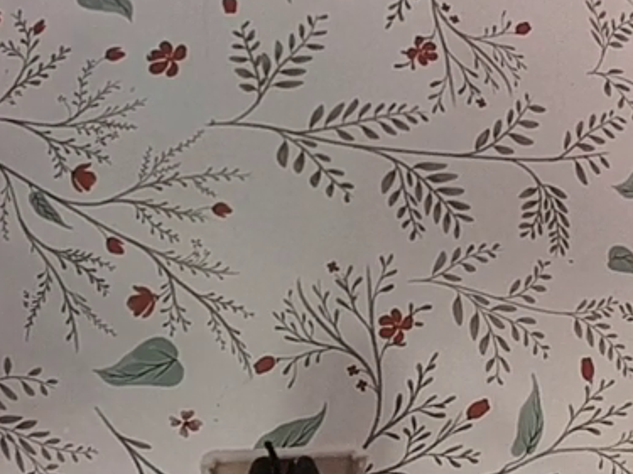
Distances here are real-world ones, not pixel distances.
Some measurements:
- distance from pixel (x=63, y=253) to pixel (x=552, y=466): 0.22 meters
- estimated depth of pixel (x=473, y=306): 0.22 meters
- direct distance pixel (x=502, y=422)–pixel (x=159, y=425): 0.13 meters
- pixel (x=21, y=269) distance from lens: 0.21 meters
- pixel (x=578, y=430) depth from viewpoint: 0.21 meters
